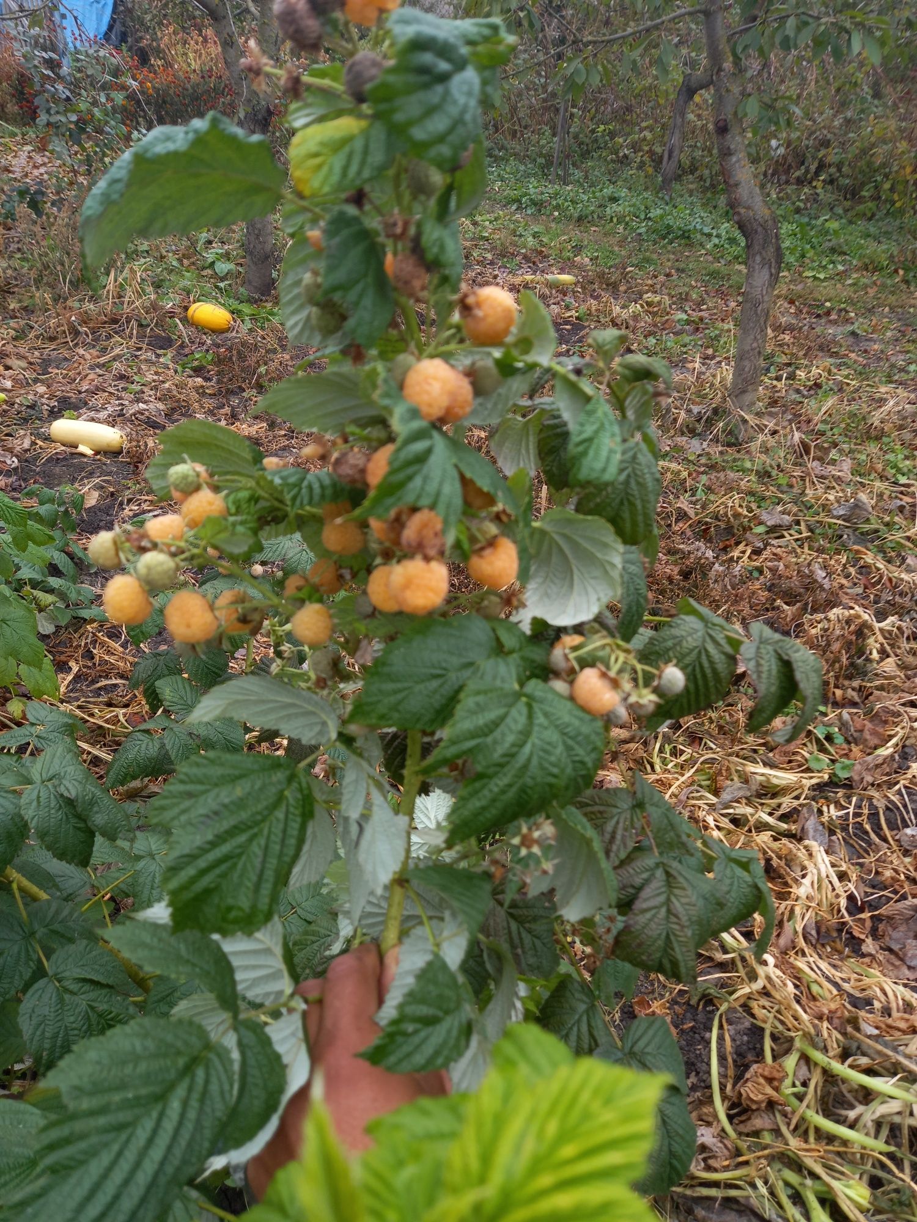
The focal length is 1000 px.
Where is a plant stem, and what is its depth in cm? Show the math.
Location: (406, 810)
Edge pixels: (389, 949), (418, 729)
Span in the image = √((418 − 389)² + (949 − 729)²) = 222 px
True span ≈ 13.2 cm
Distance = focal length × true span / span in the image = 1000 × 13.2 / 222 = 59.5 cm
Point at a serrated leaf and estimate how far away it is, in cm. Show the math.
Location: (180, 186)
Edge pixels: (79, 222), (270, 154)
Span in the image = √((270 − 79)² + (222 − 154)²) = 203 px
True span ≈ 9.9 cm
Distance = focal length × true span / span in the image = 1000 × 9.9 / 203 = 48.8 cm
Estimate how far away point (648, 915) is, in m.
0.647
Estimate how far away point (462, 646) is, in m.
0.518
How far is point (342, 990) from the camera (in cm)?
57.1
